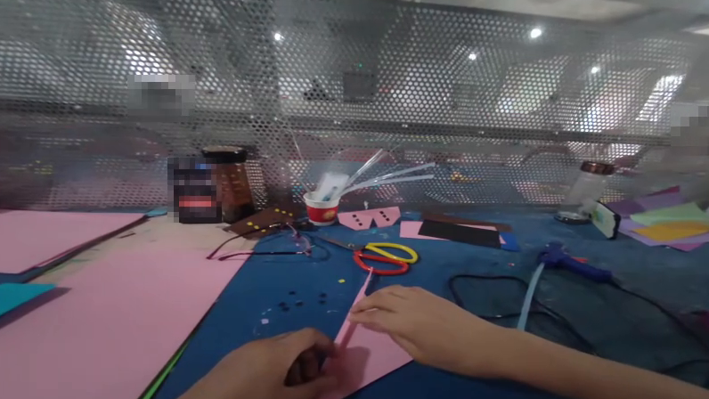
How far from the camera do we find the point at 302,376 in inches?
9.80

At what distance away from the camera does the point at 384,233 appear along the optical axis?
0.559 m

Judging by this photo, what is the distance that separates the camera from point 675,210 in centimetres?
65.2

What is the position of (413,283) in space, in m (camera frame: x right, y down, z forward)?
(0.088, 0.164, 0.393)

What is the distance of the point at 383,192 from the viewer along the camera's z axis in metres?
0.779

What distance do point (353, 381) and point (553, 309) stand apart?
0.283 meters

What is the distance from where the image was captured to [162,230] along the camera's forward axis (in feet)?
1.945

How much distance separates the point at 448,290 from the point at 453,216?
30.7cm

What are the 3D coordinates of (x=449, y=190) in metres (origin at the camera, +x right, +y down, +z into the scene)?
(0.290, -0.036, 0.828)

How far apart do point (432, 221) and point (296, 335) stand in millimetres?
444

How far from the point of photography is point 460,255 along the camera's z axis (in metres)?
0.465

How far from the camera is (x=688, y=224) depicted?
586mm

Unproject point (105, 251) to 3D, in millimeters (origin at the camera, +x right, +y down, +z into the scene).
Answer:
(-405, 117, 512)

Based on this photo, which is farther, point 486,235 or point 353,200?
point 353,200

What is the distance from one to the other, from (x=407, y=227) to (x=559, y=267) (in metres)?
0.294

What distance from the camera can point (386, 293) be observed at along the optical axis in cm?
29.2

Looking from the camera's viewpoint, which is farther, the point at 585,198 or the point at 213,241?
the point at 585,198

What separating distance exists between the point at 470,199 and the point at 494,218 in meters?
0.150

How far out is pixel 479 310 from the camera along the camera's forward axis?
0.332 meters

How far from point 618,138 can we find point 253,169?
79.9cm
